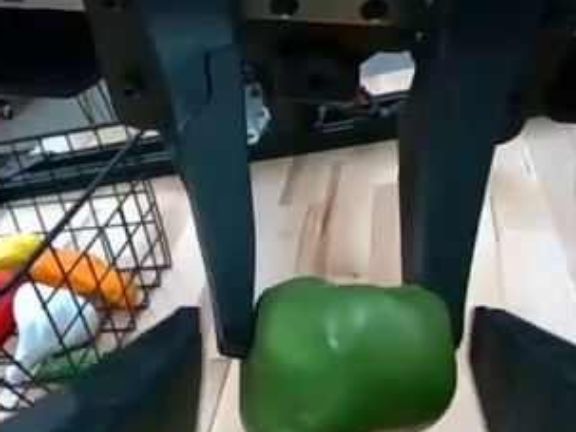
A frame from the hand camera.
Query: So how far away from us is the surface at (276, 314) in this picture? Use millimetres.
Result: Approximately 94 millimetres.
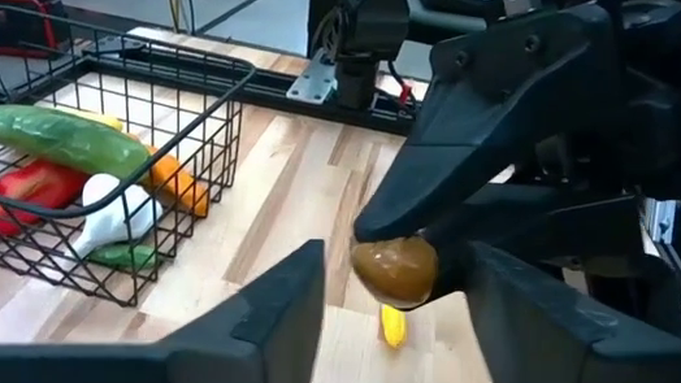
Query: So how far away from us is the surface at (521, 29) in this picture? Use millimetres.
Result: Approximately 115 millimetres.
